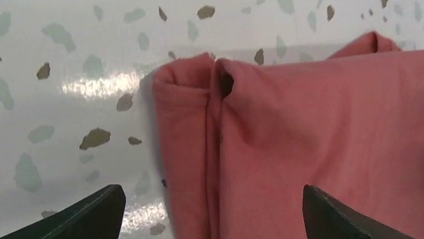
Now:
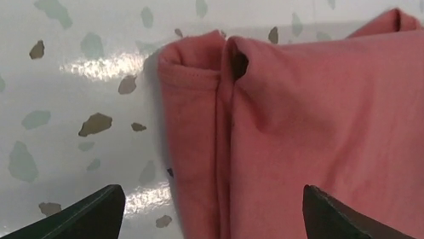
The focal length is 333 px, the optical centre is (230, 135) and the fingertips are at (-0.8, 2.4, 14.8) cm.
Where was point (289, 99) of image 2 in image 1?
[273, 115]
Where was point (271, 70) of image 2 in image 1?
[255, 89]
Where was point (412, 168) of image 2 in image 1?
[392, 179]
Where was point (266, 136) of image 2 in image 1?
[253, 149]
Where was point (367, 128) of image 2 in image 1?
[347, 142]
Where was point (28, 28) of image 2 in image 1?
[36, 52]
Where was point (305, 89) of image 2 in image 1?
[287, 105]
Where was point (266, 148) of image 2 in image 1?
[252, 160]
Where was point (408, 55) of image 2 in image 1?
[383, 74]
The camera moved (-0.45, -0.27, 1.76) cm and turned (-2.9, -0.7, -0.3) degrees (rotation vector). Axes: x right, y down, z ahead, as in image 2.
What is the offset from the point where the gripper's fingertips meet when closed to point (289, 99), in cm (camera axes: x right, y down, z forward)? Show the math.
Same point in image 1: (273, 115)
Lens distortion: small
Without the rotation = (273, 115) rotated by (2.9, 0.7, 0.3) degrees = (277, 98)
Shift in x = 277 - 289 = -12 px
Pixels from centre = 277 - 230 = 47 px
Depth = (focal length × move right - pixels from centre × move ahead) / shift = (333 × (-0.45) - 47 × 1.76) / (-12) = (-149.85 - 82.72) / (-12) = -232.57 / (-12) = 19.4 cm
Right of the camera = (x - centre x) × depth / focal length = (289 - 230) × 19.4 / 333 = 3.4 cm
Down from the camera = (y - centre y) × depth / focal length = (99 - 135) × 19.4 / 333 = -2.1 cm
From the fingertips = (right, down, depth) - fingertips = (3.4, -2.1, 19.4) - (-0.8, 2.4, 14.8) = (4.2, -4.5, 4.6) cm
If I closed now, would that point be between the fingertips? no
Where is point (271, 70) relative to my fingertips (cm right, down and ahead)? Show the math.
Same point in image 1: (255, 89)
Lens distortion: small
Without the rotation = (255, 89) rotated by (2.9, 0.7, 0.3) degrees = (260, 72)
Shift in x = 260 - 271 = -11 px
Pixels from centre = 260 - 230 = 30 px
Depth = (focal length × move right - pixels from centre × move ahead) / shift = (333 × (-0.45) - 30 × 1.76) / (-11) = (-149.85 - 52.8) / (-11) = -202.65 / (-11) = 18.4 cm
Right of the camera = (x - centre x) × depth / focal length = (271 - 230) × 18.4 / 333 = 2.3 cm
Down from the camera = (y - centre y) × depth / focal length = (70 - 135) × 18.4 / 333 = -3.6 cm
From the fingertips = (right, down, depth) - fingertips = (2.3, -3.6, 18.4) - (-0.8, 2.4, 14.8) = (3.1, -6.0, 3.6) cm
If I closed now, would that point be between the fingertips? no
